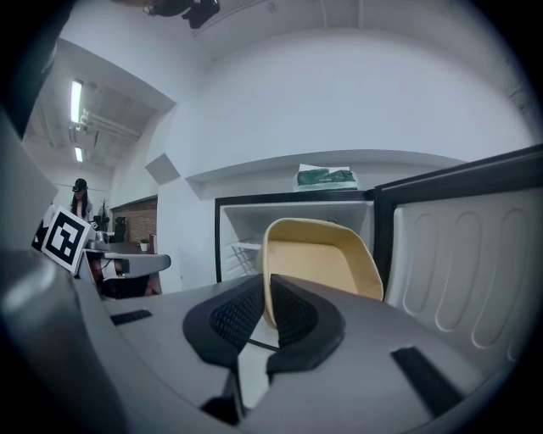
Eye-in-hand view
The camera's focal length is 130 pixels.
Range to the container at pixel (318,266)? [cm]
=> Approximately 14.9 centimetres
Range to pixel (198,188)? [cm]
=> Approximately 91.3 centimetres
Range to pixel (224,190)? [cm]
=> Approximately 85.8 centimetres
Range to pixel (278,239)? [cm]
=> Approximately 15.0 centimetres
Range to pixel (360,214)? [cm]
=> Approximately 25.7 centimetres
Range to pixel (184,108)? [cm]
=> Approximately 69.9 centimetres
